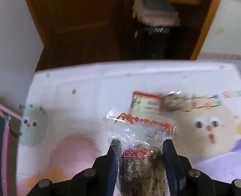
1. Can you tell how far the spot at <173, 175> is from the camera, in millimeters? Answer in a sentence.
Seen from the camera, the spot at <173, 175> lies at a depth of 74mm.
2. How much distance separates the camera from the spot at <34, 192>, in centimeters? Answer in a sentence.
Looking through the camera, the spot at <34, 192> is about 5.7cm away.
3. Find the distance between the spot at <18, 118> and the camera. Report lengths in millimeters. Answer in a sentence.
The spot at <18, 118> appears at a camera distance of 547mm.
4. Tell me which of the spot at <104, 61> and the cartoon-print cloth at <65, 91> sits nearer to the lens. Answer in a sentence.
The spot at <104, 61> and the cartoon-print cloth at <65, 91> differ in depth, and the closer of them is the cartoon-print cloth at <65, 91>.
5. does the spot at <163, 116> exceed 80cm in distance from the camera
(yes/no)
No
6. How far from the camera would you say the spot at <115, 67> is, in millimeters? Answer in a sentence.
Seen from the camera, the spot at <115, 67> lies at a depth of 415mm.
